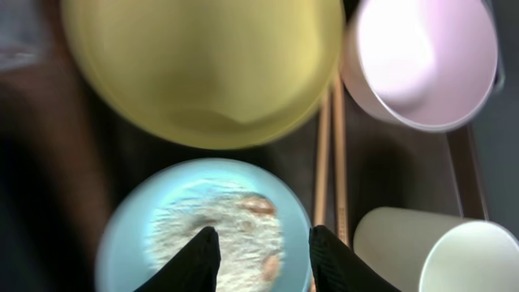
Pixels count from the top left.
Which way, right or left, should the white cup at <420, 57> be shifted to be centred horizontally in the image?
left
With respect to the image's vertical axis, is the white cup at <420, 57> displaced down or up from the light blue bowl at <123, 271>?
up
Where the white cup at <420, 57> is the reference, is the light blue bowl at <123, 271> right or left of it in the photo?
left
